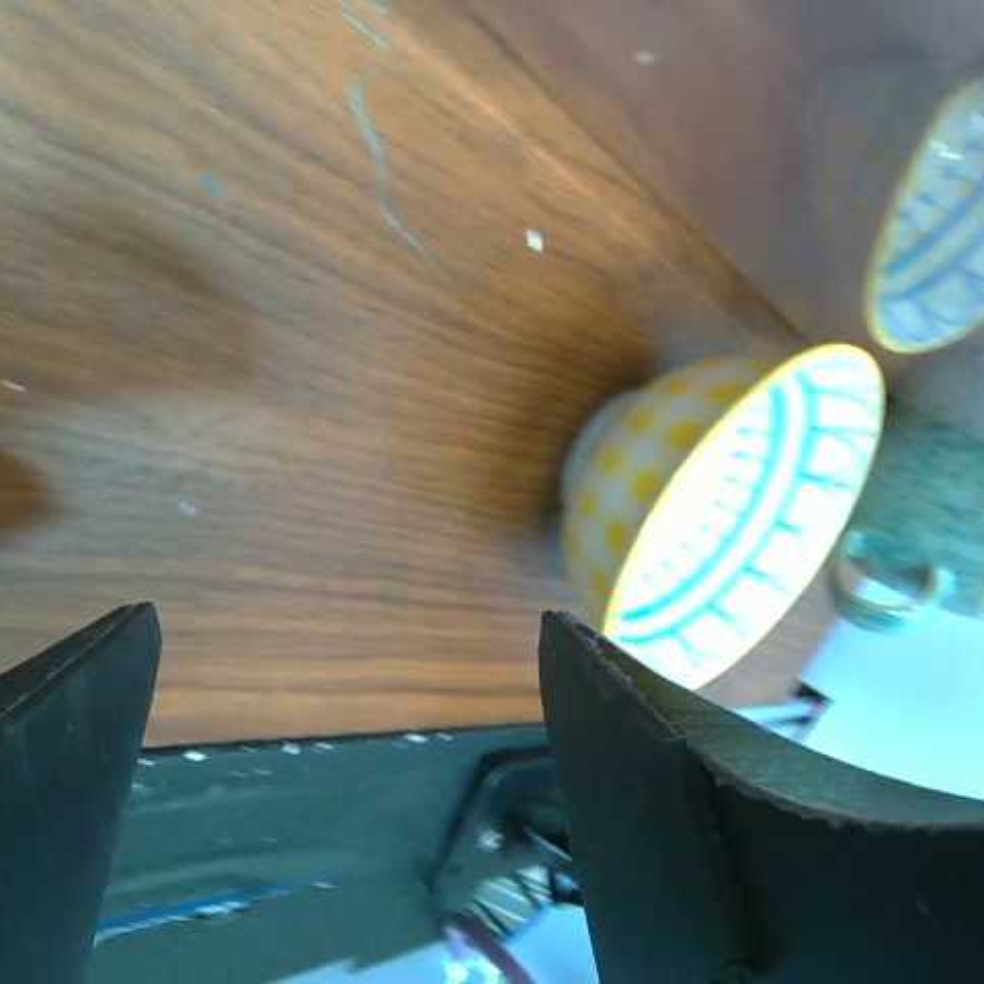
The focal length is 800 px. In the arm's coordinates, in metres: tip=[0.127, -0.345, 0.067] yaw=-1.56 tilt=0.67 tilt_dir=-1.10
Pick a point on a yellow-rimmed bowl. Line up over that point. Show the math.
Yellow-rimmed bowl: pixel (759, 470)
Spot straight below the gripper: (210, 498)
Error right in the image ≈ 0.180 m
Error up in the image ≈ -0.034 m, ignoring height (the point only appears above the landing spot because of the viewpoint)
Image right, in the arm's axes = (cos(yaw), sin(yaw)) = (cos(-1.56), sin(-1.56)) = (0.011, -1.000)
Image up, in the arm's axes = (-sin(yaw), cos(yaw)) = (1.000, 0.011)
Move = error right × image right + error up × image up = 0.180 × (0.011, -1.000) + (-0.034) × (1.000, 0.011) = (-0.032, -0.180) m
Target = tip + move = (0.127, -0.345) + (-0.032, -0.180) = (0.095, -0.525) m
Distance to move = √((-0.032)² + (-0.180)²) = 0.183 m
Already lined up (within 0.02 m)? 0.183 ≥ 0.02, so no
